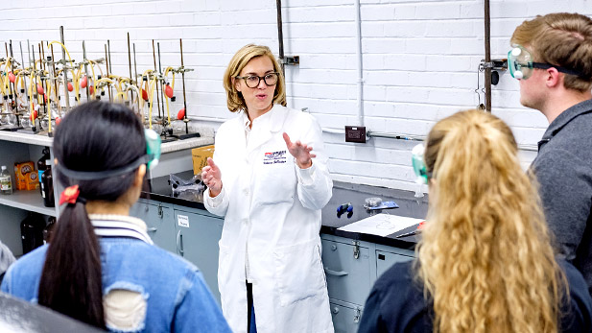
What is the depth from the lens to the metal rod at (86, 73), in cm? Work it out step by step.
Opposite edges: (83, 40), (88, 99)
True span across the view ≈ 36.2 cm
Span in the image = √((88 - 83)² + (99 - 40)²) = 59 px
Focal length ≈ 710 px
Depth = focal length × true span / span in the image = 710 × 36.2 / 59 = 435.6 cm
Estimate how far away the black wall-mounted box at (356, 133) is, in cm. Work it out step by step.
Opposite edges: (344, 134), (366, 134)
True span across the view ≈ 10.7 cm
Span in the image = 366 - 344 = 22 px
Depth = focal length × true span / span in the image = 710 × 10.7 / 22 = 345.3 cm
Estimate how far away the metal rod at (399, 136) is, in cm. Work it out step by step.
Opposite edges: (366, 134), (425, 138)
True span across the view ≈ 28.2 cm
Span in the image = √((425 - 366)² + (138 - 134)²) = 59 px
Depth = focal length × true span / span in the image = 710 × 28.2 / 59 = 339.4 cm
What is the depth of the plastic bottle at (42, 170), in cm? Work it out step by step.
Opposite edges: (42, 148), (42, 192)
True span across the view ≈ 25.6 cm
Span in the image = 192 - 148 = 44 px
Depth = focal length × true span / span in the image = 710 × 25.6 / 44 = 413.1 cm
